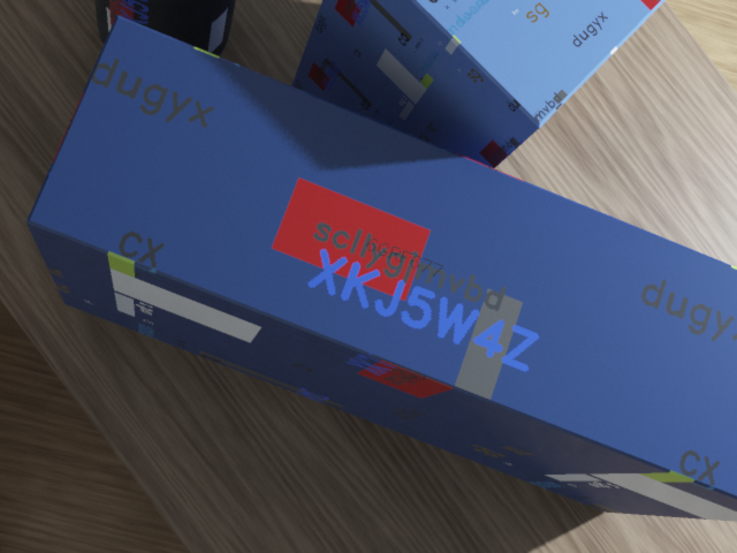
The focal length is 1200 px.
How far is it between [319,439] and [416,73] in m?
0.174

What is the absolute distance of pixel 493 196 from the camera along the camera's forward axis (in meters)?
0.335

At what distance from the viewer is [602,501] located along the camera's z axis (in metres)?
0.451

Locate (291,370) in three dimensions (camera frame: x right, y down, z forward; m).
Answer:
(-0.026, 0.032, 0.406)

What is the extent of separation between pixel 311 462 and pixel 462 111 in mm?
177

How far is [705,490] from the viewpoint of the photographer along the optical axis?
1.109 feet

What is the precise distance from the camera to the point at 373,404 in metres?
0.417

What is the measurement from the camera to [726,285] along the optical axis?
0.343 metres

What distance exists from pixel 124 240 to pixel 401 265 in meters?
0.075

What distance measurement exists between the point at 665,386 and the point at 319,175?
0.368 feet

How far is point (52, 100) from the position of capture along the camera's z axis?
1.541ft

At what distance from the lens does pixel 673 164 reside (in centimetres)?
51.3

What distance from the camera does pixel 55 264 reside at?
36.5 cm

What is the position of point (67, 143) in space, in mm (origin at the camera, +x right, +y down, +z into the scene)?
(-80, -35, 316)

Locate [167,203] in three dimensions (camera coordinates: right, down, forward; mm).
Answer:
(-54, -19, 318)

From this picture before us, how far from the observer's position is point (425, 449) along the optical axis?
473 millimetres

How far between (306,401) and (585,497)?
0.112 meters
